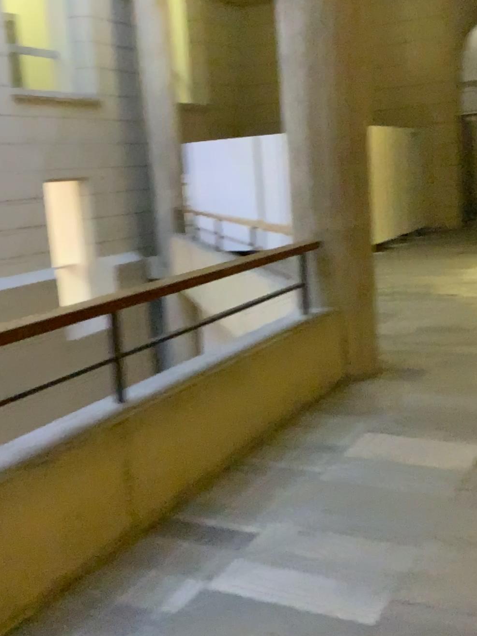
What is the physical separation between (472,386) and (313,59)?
2.18 m

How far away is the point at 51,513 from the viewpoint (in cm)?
271

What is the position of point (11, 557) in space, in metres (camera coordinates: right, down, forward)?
(-0.73, 0.77, 2.54)

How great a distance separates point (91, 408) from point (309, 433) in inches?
57.7

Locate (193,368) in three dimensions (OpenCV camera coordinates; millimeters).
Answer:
(-213, 236, 3653)

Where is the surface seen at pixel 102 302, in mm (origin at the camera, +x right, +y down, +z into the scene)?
(-528, -59, 3013)

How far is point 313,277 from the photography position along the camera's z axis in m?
4.85

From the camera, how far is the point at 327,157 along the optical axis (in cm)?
475

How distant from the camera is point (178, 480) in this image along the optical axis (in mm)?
3440

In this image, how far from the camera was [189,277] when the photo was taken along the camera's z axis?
3.45 m

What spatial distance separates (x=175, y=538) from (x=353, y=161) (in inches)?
110

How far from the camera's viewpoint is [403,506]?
10.3 feet

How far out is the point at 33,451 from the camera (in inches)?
106

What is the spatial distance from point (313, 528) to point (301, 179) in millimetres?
2449

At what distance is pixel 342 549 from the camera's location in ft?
9.23

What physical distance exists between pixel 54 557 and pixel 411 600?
1215mm

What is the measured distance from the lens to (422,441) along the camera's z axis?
385 centimetres
